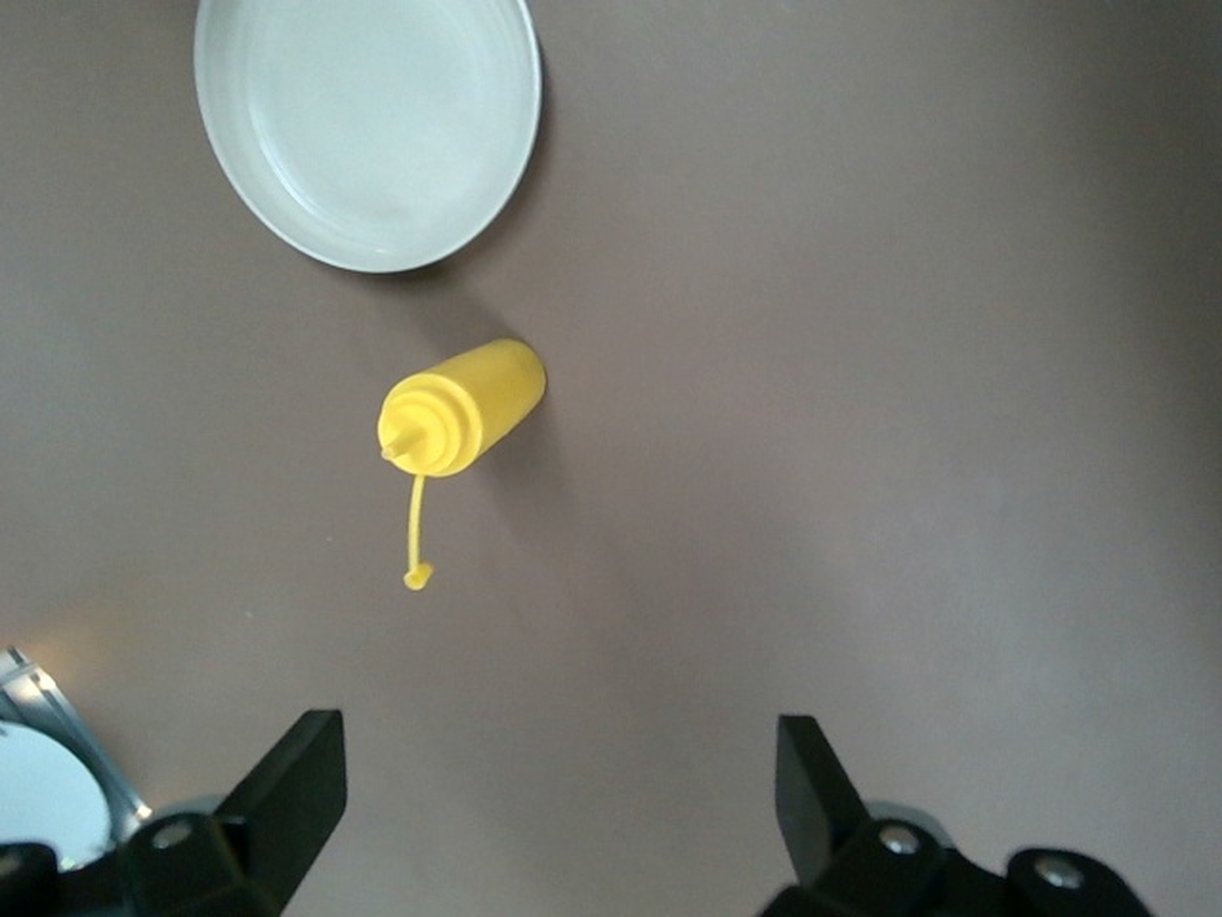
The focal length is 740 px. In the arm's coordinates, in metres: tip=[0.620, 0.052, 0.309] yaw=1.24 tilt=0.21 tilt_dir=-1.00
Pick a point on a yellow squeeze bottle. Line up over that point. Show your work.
Yellow squeeze bottle: pixel (455, 409)
Going straight down, the gripper lands at: (658, 420)
Error right in the image ≈ -0.078 m
Error up in the image ≈ 0.037 m
Image right, in the arm's axes = (cos(yaw), sin(yaw)) = (cos(1.24), sin(1.24)) = (0.325, 0.946)
Image up, in the arm's axes = (-sin(yaw), cos(yaw)) = (-0.946, 0.325)
Move = error right × image right + error up × image up = -0.078 × (0.325, 0.946) + 0.037 × (-0.946, 0.325) = (-0.060, -0.062) m
Goal = tip + move = (0.620, 0.052) + (-0.060, -0.062) = (0.560, -0.010) m
Distance to move = √((-0.060)² + (-0.062)²) = 0.086 m
Lined up before the move (within 0.02 m)? 0.086 ≥ 0.02, so no
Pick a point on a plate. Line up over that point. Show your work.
Plate: pixel (371, 125)
Going straight down, the gripper lands at: (658, 420)
Error right in the image ≈ -0.167 m
Error up in the image ≈ 0.174 m
Image right, in the arm's axes = (cos(yaw), sin(yaw)) = (cos(1.24), sin(1.24)) = (0.325, 0.946)
Image up, in the arm's axes = (-sin(yaw), cos(yaw)) = (-0.946, 0.325)
Move = error right × image right + error up × image up = -0.167 × (0.325, 0.946) + 0.174 × (-0.946, 0.325) = (-0.219, -0.101) m
Goal = tip + move = (0.620, 0.052) + (-0.219, -0.101) = (0.401, -0.049) m
Distance to move = √((-0.219)² + (-0.101)²) = 0.241 m
Lined up before the move (within 0.02 m)? 0.241 ≥ 0.02, so no
